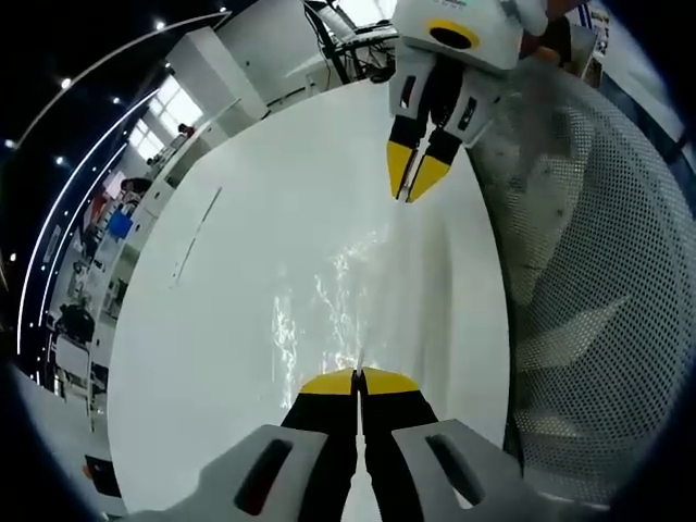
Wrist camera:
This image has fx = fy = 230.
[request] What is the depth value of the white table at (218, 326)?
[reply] 11.3 inches.
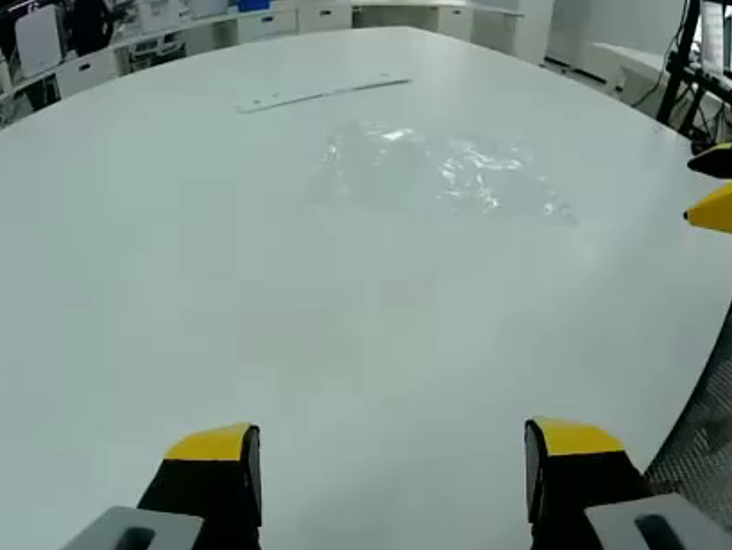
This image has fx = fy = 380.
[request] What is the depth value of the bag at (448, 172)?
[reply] 14.3 inches.
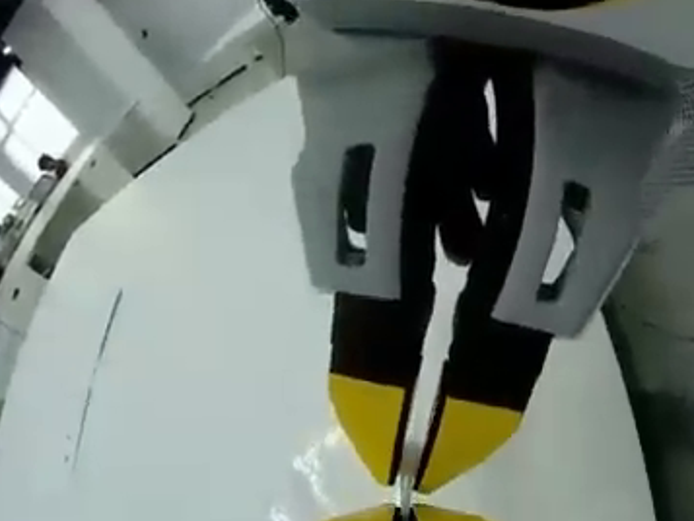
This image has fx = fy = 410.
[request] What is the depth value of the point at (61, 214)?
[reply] 104.2 inches.
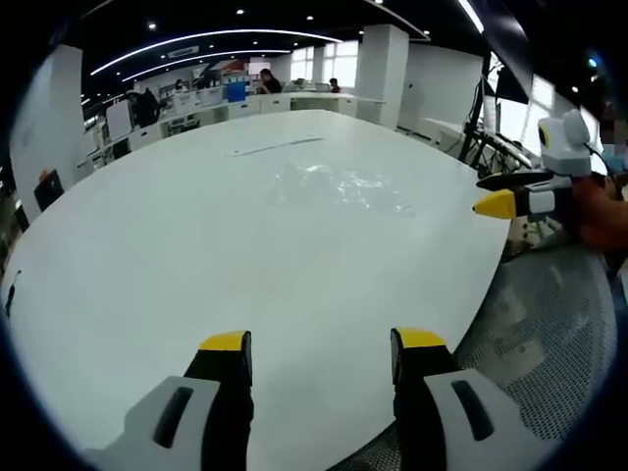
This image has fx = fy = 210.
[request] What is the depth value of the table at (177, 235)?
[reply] 10.1 inches.
